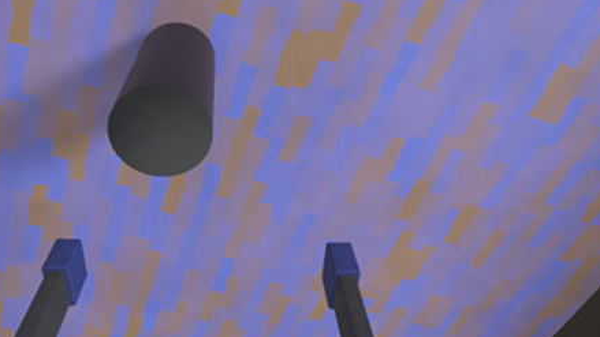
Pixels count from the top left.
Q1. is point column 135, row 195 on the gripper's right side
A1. nope

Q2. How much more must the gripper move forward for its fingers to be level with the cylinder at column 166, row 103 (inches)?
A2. about 1.6 in

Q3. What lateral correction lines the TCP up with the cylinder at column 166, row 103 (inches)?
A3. 0.6 in to the left

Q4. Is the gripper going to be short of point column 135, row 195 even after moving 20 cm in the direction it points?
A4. nope

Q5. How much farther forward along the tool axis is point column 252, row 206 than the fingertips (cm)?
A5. about 13.0 cm

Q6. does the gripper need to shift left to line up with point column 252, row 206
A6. nope

